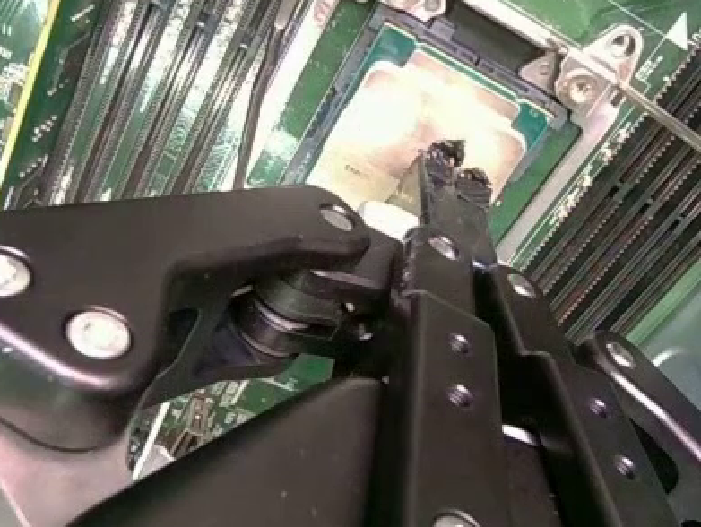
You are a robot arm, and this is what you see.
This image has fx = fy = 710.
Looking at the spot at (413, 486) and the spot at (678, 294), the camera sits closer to the spot at (413, 486).
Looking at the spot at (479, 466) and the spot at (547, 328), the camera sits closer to the spot at (479, 466).
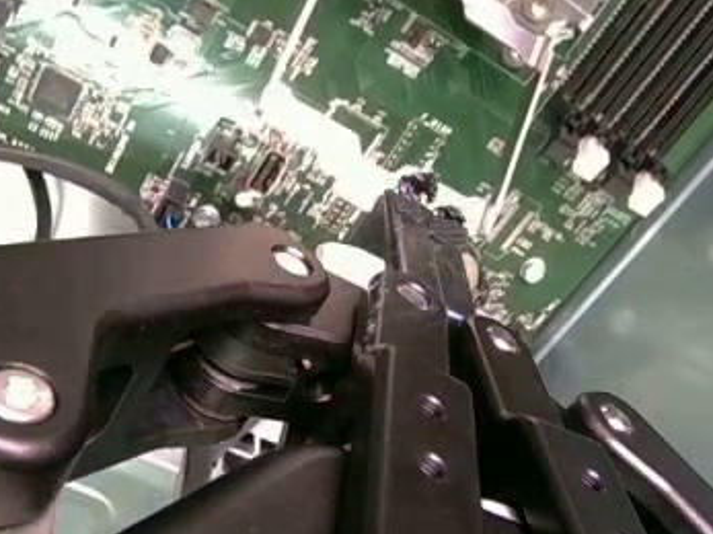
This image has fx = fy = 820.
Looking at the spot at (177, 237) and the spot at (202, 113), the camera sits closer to the spot at (177, 237).
